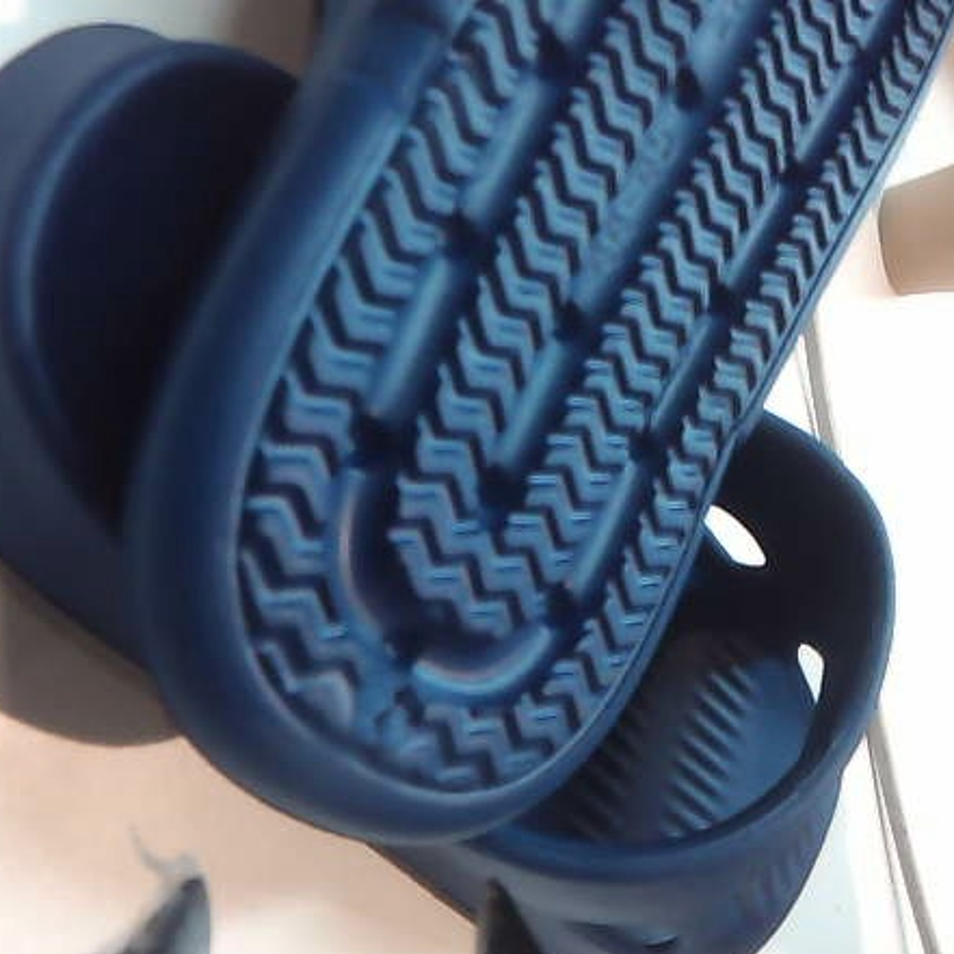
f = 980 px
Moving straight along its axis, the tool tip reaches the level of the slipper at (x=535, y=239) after 2.7 inches.
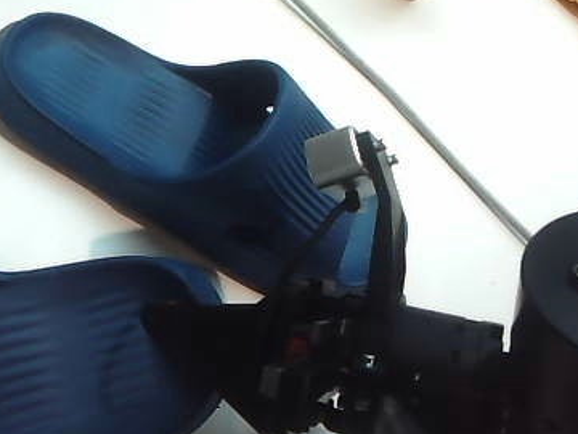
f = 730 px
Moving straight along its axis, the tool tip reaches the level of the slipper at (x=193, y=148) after 12.4 inches.
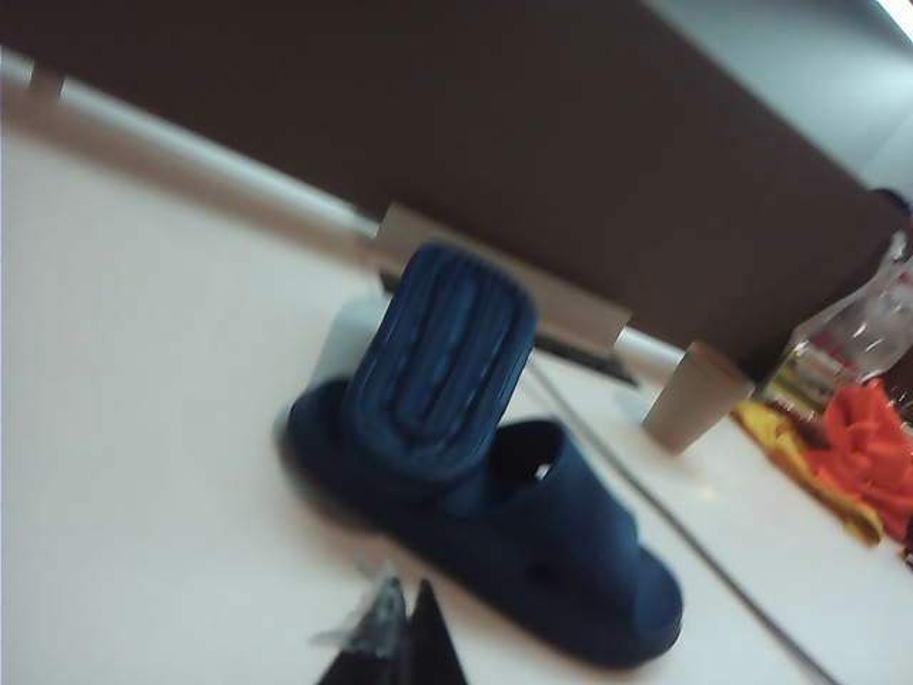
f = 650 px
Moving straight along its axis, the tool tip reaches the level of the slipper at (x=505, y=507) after 8.5 inches.
